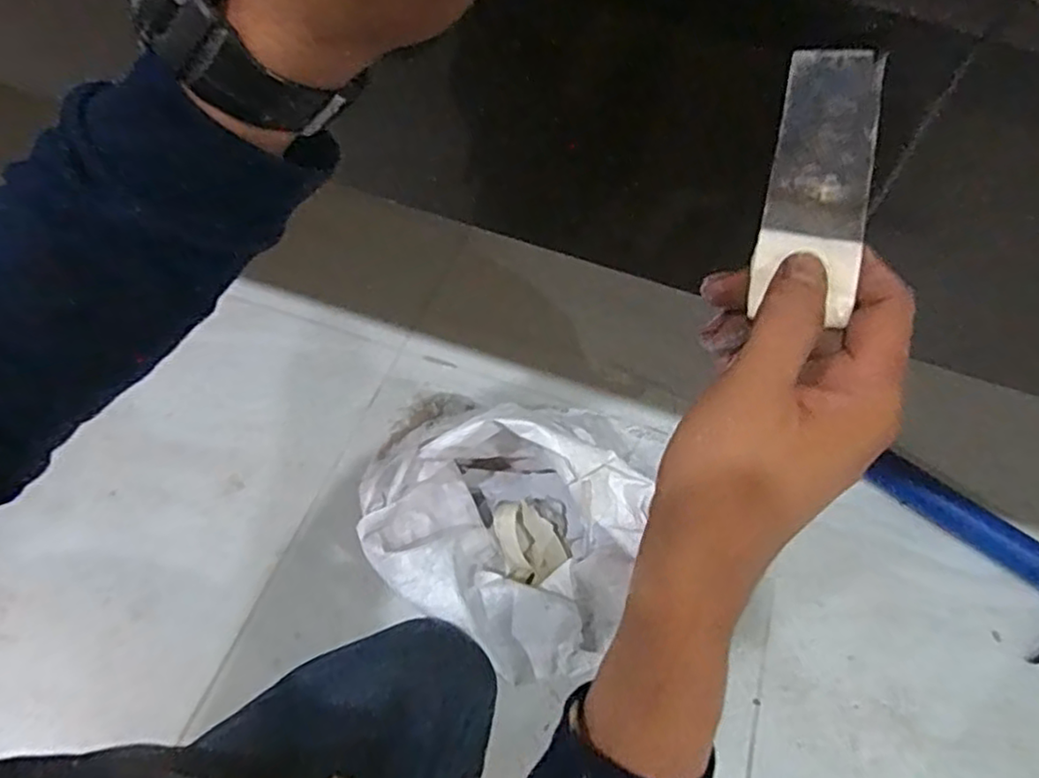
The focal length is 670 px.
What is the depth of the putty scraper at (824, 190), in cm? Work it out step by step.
Opposite edges: (865, 50), (825, 328)
Physical size ≈ 10.4 cm
Apparent size = √((865 − 825)² + (328 − 50)²) = 281 px
Depth = focal length × physical size / apparent size = 670 × 10.4 / 281 = 24.8 cm
